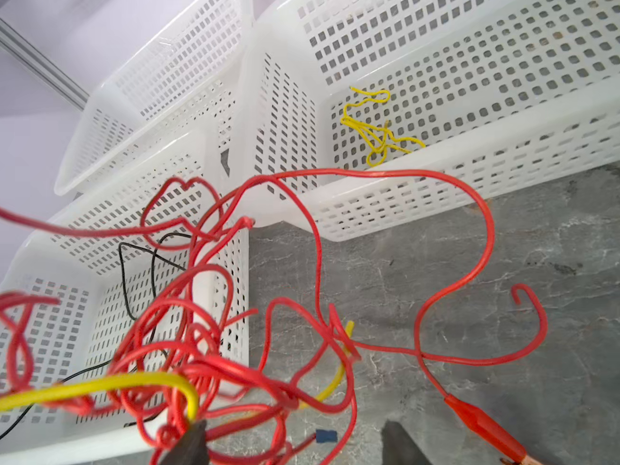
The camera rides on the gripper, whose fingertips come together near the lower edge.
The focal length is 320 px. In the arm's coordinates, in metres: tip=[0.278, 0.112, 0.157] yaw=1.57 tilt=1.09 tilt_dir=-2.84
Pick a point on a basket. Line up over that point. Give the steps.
Basket: pixel (540, 81)
Where the gripper would land: (406, 452)
Error right in the picture ≈ 0.153 m
Error up in the picture ≈ 0.236 m
Picture right, in the arm's axes = (cos(yaw), sin(yaw)) = (cos(1.57), sin(1.57)) = (0.001, 1.000)
Picture up, in the arm's axes = (-sin(yaw), cos(yaw)) = (-1.000, 0.001)
Move = error right * picture right + error up * picture up = 0.153 * (0.001, 1.000) + 0.236 * (-1.000, 0.001) = (-0.236, 0.153) m
Target = tip + move = (0.278, 0.112) + (-0.236, 0.153) = (0.042, 0.265) m
Length of the move = sqrt((-0.236)^2 + 0.153^2) = 0.281 m
Lined up already (within 0.02 m)? 0.281 >= 0.02, so no
